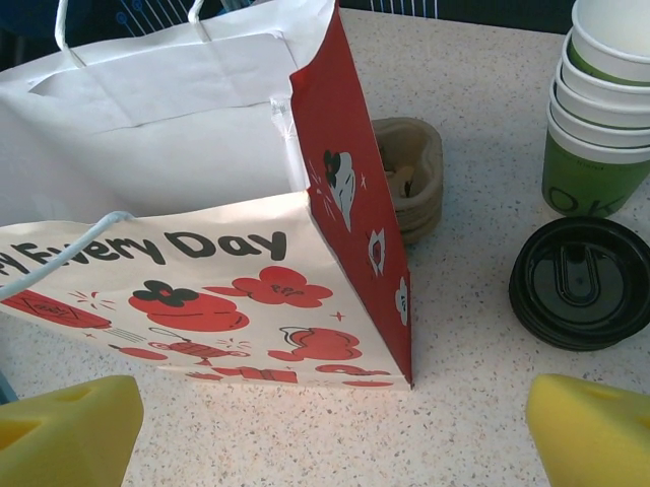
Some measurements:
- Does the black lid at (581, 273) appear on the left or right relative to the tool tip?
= right
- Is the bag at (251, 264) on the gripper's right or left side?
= left
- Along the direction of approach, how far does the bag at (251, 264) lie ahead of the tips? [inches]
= 2.3
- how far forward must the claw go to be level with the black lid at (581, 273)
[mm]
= 184
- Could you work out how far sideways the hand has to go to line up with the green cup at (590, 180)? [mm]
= 195 right
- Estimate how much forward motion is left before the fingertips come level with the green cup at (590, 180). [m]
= 0.219
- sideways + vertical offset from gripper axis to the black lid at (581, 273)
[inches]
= 7.3 right; 2.9 down
